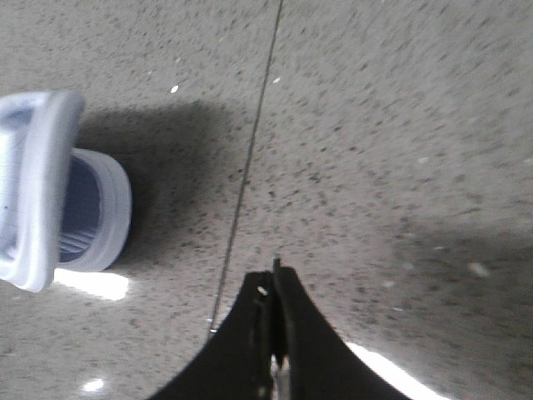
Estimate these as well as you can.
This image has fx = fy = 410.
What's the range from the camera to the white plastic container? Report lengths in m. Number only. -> 0.178
